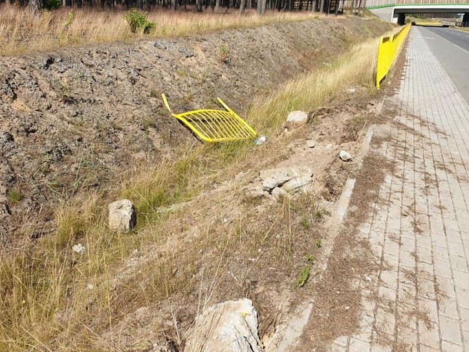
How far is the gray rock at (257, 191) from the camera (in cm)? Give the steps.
Edges: (244, 193), (269, 193)
Actual span ~ 32.9 cm
Span in pixels = 269 - 244 = 25 px
Focal length ~ 350 px
Distance = focal length * actual span / span in pixels = 350 * 32.9 / 25 = 460.6 cm
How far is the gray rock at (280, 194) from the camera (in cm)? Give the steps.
Edges: (272, 197), (285, 190)
Actual span ~ 18.2 cm
Span in pixels = sqrt((285 - 272)**2 + (197 - 190)**2) = 15 px
Distance = focal length * actual span / span in pixels = 350 * 18.2 / 15 = 424.7 cm
